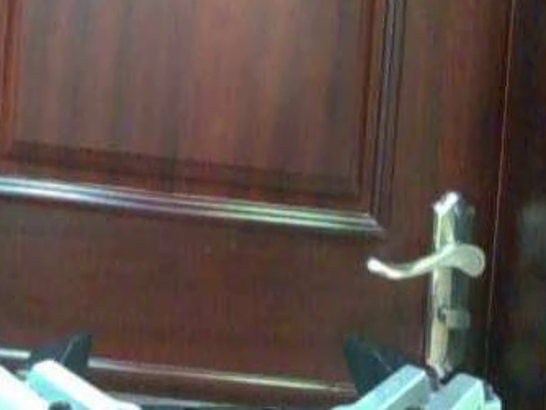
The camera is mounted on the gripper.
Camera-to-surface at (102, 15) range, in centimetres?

approximately 53.1 centimeters

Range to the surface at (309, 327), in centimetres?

approximately 58.3 centimeters

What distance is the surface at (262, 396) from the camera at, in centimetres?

approximately 57.8 centimeters

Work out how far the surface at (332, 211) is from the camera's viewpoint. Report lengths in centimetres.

approximately 58.1 centimeters

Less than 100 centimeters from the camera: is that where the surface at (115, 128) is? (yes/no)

yes

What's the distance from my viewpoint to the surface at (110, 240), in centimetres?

approximately 54.3 centimeters

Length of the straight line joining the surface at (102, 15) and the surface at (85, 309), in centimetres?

approximately 23.3 centimeters

